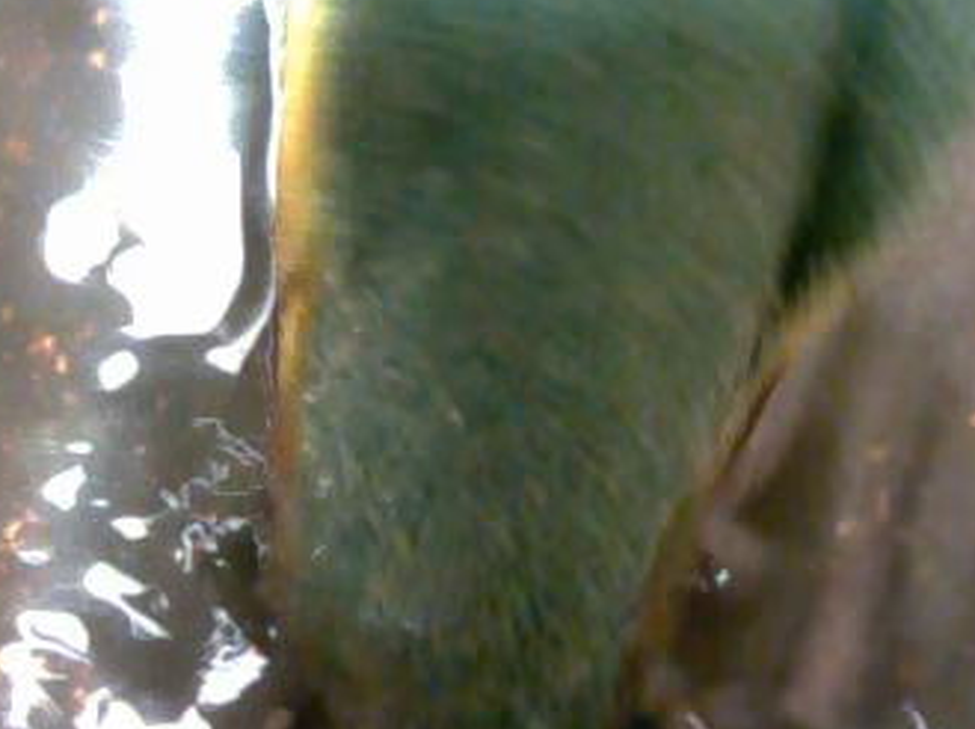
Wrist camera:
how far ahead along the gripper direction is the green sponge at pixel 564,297 The green sponge at pixel 564,297 is 0.5 cm ahead.
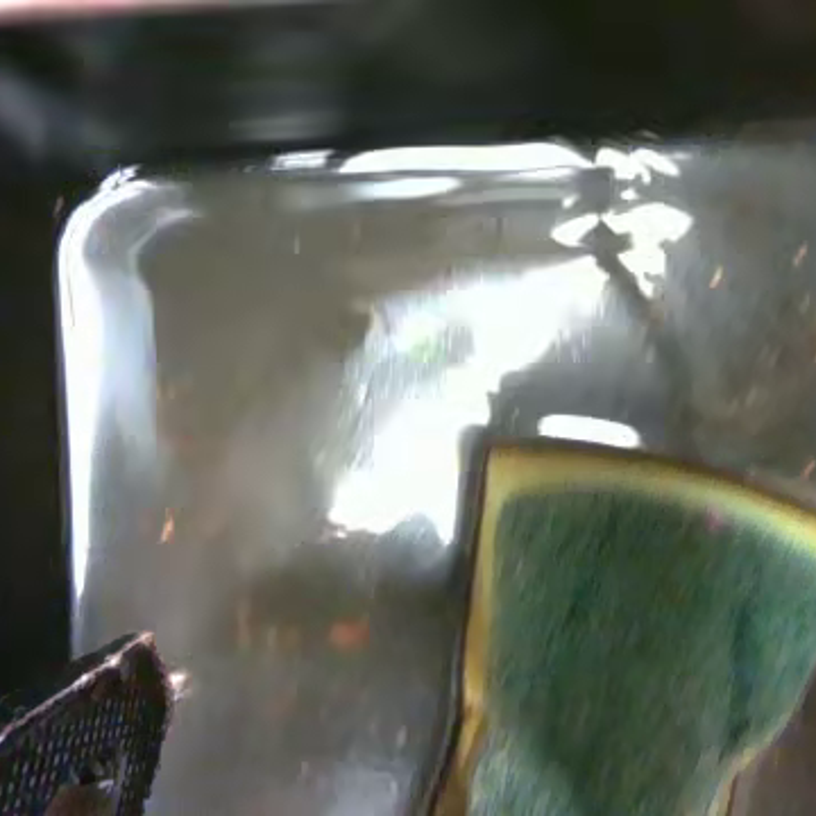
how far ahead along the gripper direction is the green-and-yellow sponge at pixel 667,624 The green-and-yellow sponge at pixel 667,624 is 1.5 cm ahead.
